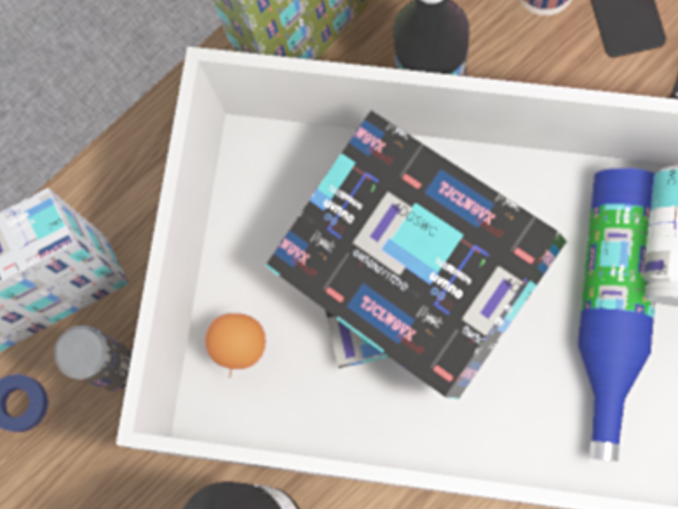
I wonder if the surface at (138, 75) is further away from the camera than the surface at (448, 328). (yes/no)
Yes.
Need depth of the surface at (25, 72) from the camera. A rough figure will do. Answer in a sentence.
The camera's distance to the surface at (25, 72) comes out to 2.2m.
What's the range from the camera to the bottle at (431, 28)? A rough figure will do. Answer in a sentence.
In camera coordinates, the bottle at (431, 28) has a depth of 1.1m.
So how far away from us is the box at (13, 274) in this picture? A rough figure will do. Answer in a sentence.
The box at (13, 274) has a depth from the camera of 1.1m.
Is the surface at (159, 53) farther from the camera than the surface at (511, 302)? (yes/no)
Yes.
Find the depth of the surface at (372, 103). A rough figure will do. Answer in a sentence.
The distance between the lens and the surface at (372, 103) is 1.2m.
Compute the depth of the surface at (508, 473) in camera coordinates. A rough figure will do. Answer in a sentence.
The distance between the lens and the surface at (508, 473) is 1.2m.
